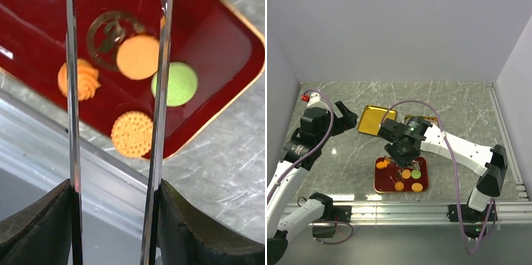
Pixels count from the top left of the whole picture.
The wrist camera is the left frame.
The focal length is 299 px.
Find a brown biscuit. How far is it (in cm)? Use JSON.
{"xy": [131, 133], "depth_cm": 31.0}
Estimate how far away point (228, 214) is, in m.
0.417
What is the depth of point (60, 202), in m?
0.114
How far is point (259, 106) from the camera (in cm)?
31.5
